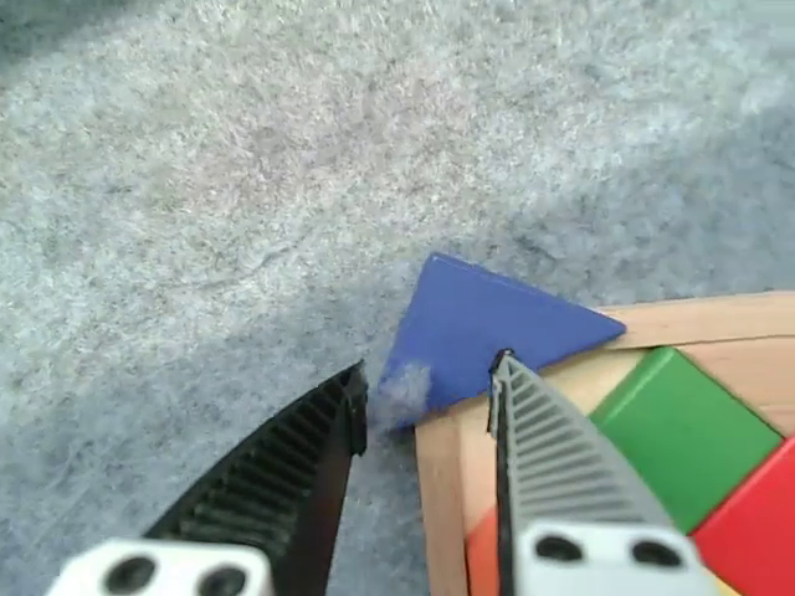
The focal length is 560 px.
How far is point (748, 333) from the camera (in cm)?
12.8
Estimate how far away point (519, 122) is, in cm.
13.7
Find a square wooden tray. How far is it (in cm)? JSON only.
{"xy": [738, 338], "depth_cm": 12.9}
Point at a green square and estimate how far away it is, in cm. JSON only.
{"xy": [691, 440], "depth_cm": 13.0}
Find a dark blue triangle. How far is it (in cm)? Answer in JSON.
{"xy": [467, 313], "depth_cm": 12.6}
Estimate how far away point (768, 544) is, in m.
0.132
